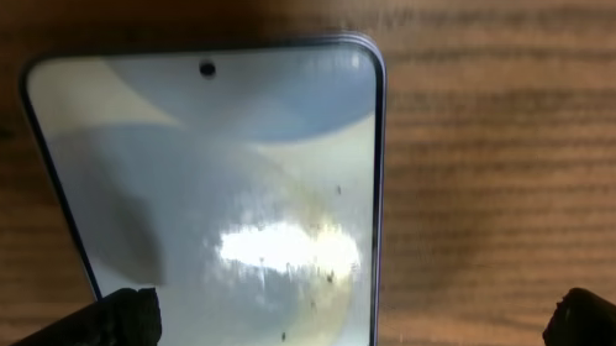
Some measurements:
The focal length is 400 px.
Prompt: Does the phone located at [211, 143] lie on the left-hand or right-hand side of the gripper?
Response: left

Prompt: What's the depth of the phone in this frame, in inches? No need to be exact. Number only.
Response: 4

